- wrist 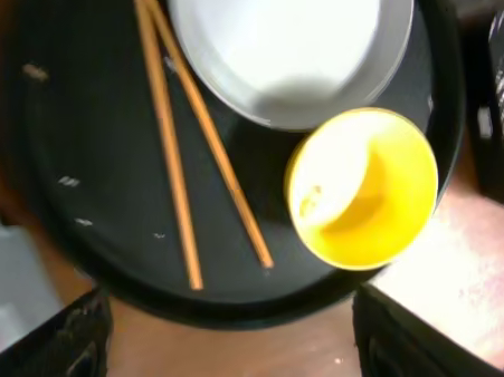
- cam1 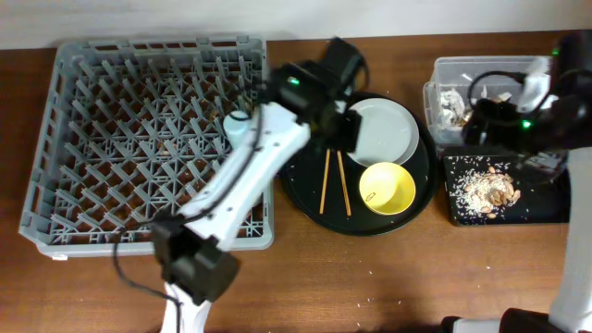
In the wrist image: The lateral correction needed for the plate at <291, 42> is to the right.
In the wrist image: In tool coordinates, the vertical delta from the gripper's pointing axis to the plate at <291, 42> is 41 mm up.
